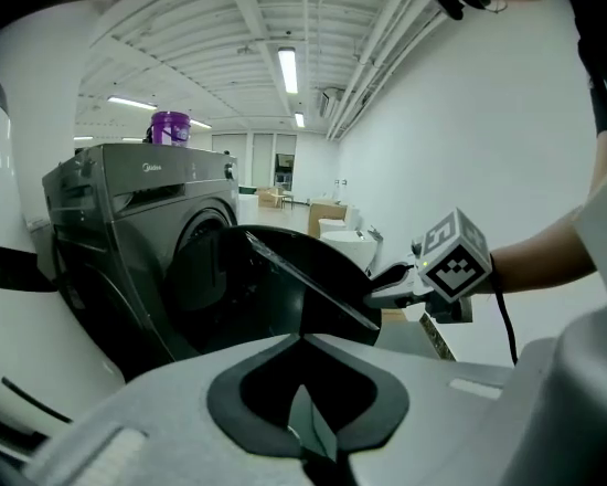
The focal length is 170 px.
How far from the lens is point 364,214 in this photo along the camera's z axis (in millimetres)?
2387

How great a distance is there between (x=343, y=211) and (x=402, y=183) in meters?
1.390

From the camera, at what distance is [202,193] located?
443 millimetres

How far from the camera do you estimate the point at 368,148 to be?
2.444m

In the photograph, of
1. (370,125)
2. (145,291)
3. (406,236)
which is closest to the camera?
(145,291)

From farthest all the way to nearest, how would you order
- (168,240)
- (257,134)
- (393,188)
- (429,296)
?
(257,134) > (393,188) > (168,240) > (429,296)

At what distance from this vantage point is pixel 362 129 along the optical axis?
2742 mm

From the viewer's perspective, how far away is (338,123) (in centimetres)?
351.9

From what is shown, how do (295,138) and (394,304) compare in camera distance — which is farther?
(295,138)

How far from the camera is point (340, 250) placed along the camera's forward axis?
5.840ft

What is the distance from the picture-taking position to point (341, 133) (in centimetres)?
433.6

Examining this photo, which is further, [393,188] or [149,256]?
[393,188]

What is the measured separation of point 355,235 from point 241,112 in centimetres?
443.5

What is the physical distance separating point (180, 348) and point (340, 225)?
2.376 m

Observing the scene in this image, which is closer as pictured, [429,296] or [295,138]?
[429,296]

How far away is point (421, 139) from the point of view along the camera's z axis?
116.5cm

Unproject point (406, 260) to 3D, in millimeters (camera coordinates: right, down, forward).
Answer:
(172, 27, 254)

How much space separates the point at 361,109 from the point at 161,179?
11.925ft

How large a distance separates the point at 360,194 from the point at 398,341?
2.355 meters

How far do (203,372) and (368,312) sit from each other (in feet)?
0.915

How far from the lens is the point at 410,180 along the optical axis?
134.7 centimetres

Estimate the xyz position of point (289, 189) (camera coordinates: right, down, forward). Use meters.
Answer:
(-0.464, -1.836, 5.594)

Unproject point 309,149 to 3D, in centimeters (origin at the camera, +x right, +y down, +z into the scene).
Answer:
(20.7, -305.1, 512.1)
